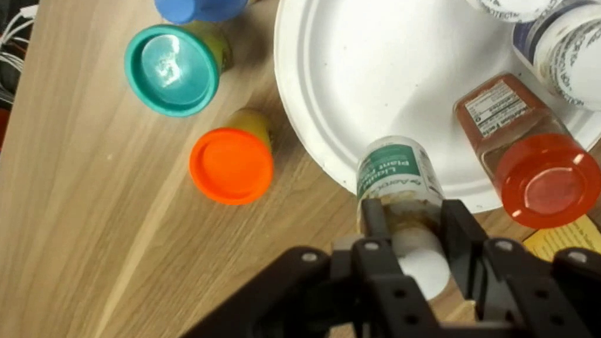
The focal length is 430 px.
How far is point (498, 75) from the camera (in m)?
0.275
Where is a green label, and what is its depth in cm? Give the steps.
Location: (389, 161)
Opposite edges: (358, 177), (414, 156)
Apparent size = sqrt((414 - 358)^2 + (177 - 156)^2) = 60 px
True size: about 3.0 cm
Depth = focal length * true size / apparent size = 430 * 3.0 / 60 = 21.5 cm
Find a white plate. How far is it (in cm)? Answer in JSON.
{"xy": [387, 48], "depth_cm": 27.5}
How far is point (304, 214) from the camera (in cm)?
34.3
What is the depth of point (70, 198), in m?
0.351
